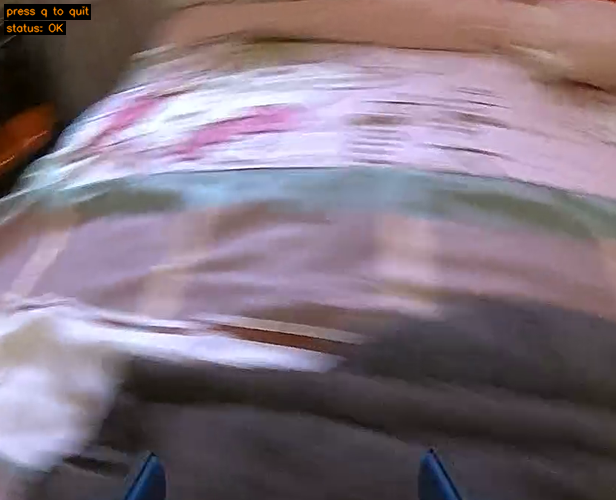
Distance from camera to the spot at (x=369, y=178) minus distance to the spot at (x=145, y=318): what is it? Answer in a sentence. Compared with the spot at (x=145, y=318), the spot at (x=369, y=178) is farther from the lens by 8.8 cm.
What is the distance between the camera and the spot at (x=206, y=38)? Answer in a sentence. From the viewpoint of this photo, the spot at (x=206, y=38) is 77.4 cm away.
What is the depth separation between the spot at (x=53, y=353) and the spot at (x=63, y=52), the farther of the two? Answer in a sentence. Compared with the spot at (x=53, y=353), the spot at (x=63, y=52) is farther from the lens by 70.7 cm.
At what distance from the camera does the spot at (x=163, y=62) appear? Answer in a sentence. Relative to the camera, the spot at (x=163, y=62) sits at a depth of 77.0 cm.
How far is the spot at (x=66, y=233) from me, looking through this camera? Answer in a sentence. The spot at (x=66, y=233) sits 46.4 cm from the camera.
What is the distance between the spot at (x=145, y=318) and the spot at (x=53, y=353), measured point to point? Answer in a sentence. The vector from the spot at (x=145, y=318) to the spot at (x=53, y=353) has a length of 9.1 cm.
